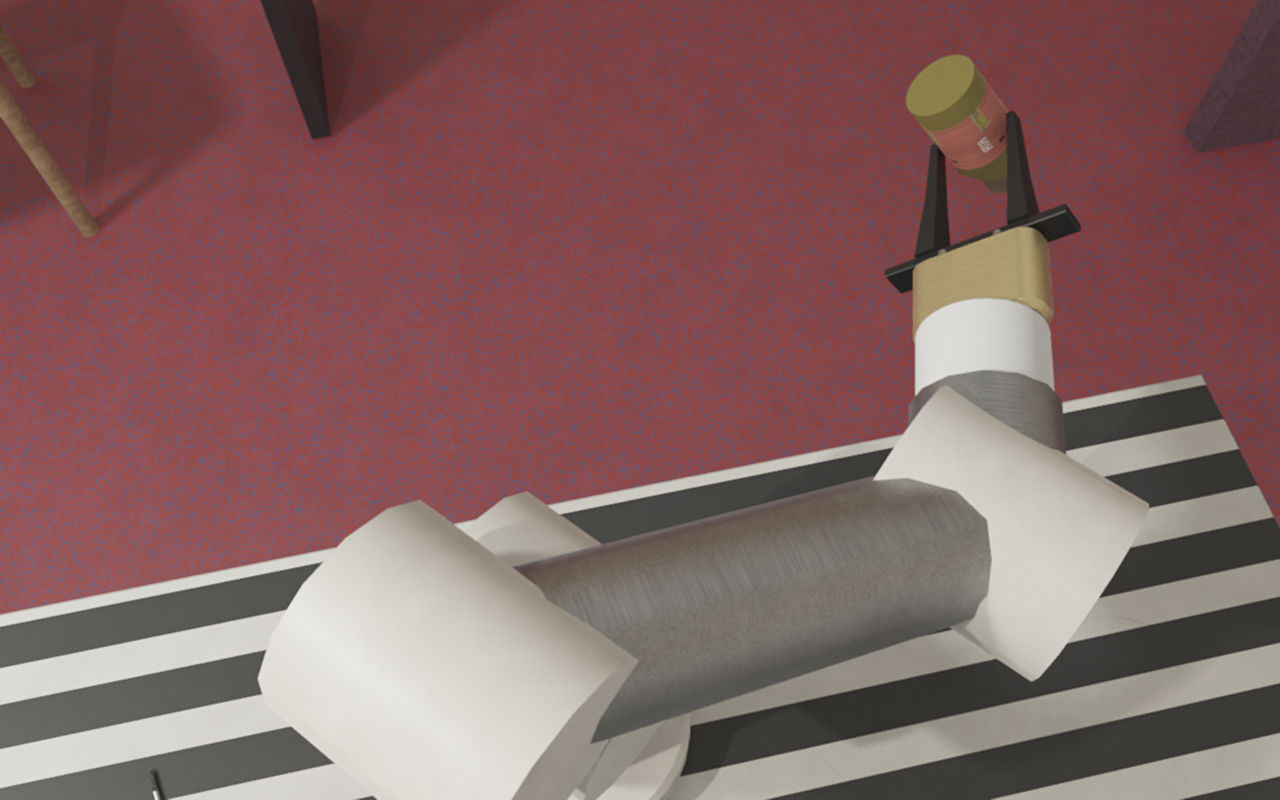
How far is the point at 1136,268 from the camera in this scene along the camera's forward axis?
1921mm

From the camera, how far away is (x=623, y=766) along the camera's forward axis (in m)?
0.588

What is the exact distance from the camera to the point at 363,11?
2.219 meters

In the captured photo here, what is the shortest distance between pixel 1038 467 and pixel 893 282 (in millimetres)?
194

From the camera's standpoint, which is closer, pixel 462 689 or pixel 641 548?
pixel 462 689

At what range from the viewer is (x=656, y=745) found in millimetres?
699

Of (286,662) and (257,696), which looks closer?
(286,662)

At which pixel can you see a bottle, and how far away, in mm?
(963, 119), 712 mm

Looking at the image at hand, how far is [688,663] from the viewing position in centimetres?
48.5

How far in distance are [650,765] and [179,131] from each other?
174.5 centimetres

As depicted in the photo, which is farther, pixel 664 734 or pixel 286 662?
pixel 664 734

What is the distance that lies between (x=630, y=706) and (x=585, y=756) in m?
0.033

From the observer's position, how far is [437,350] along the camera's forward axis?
1.862 m

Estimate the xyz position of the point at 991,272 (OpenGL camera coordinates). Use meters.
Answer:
(0.194, 0.071, -0.662)

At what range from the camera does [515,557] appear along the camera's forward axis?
0.552 m

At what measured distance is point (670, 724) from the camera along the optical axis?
0.705 m

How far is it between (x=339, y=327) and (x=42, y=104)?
0.750 metres

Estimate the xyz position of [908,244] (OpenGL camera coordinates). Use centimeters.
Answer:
(43.7, 25.3, -194.9)
